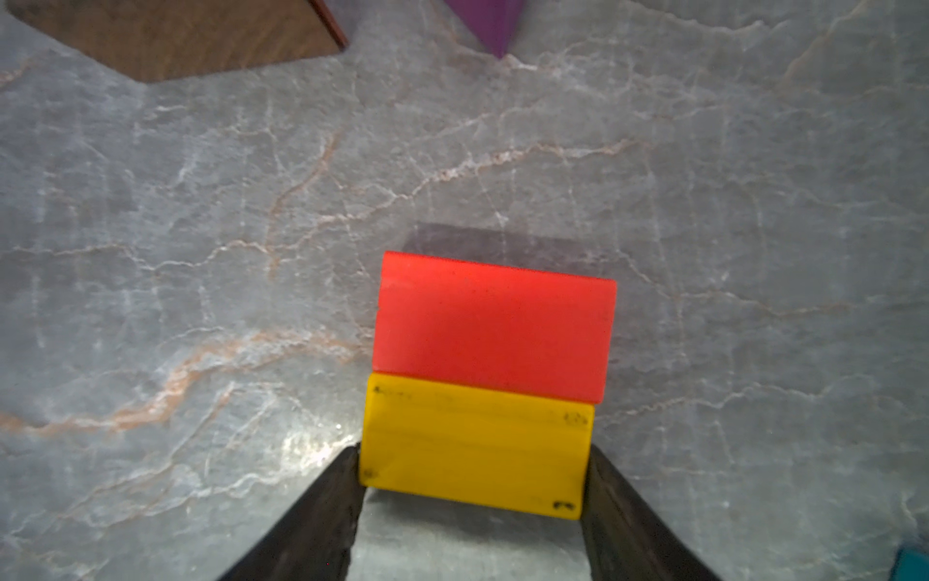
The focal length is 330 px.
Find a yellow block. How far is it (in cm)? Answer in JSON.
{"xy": [475, 442], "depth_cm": 8.2}
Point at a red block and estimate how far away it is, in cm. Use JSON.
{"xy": [496, 326], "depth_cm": 8.0}
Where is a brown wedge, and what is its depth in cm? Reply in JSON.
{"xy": [176, 34], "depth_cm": 8.4}
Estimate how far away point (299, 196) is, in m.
0.10
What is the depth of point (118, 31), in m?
0.08
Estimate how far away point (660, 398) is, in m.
0.10
